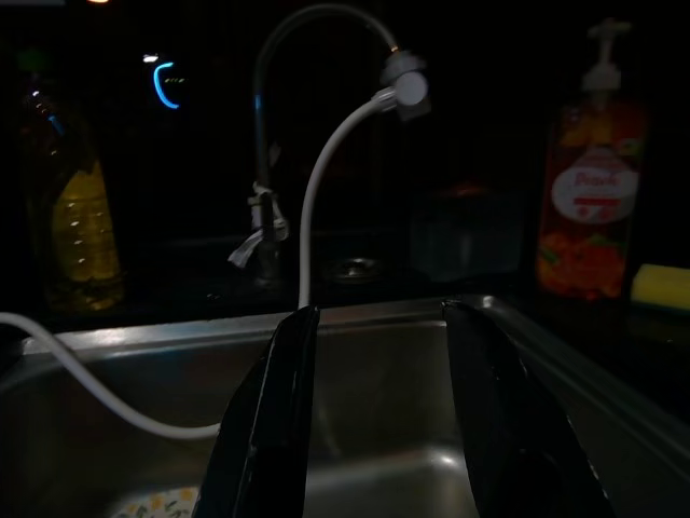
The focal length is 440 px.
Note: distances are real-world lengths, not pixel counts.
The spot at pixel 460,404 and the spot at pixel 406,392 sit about 441mm from each other.
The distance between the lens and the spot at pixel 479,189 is 535mm.
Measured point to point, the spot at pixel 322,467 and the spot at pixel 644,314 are 383mm apart.
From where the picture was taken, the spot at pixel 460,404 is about 89mm away.
